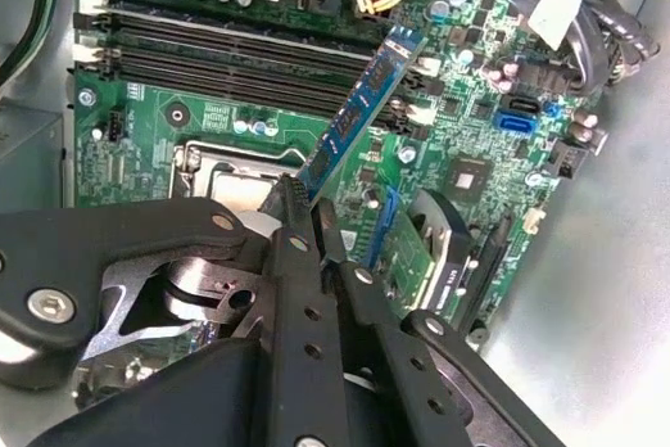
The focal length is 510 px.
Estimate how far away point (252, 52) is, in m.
0.223
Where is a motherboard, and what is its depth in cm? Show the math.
Pixel: (216, 72)
Edge pixels: (74, 21), (554, 188)
Span in the image = √((554 - 74)² + (188 - 21)²) = 508 px
True span ≈ 24.1 cm
Distance = focal length × true span / span in the image = 510 × 24.1 / 508 = 24.2 cm
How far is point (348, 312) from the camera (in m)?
0.116
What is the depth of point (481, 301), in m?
0.283
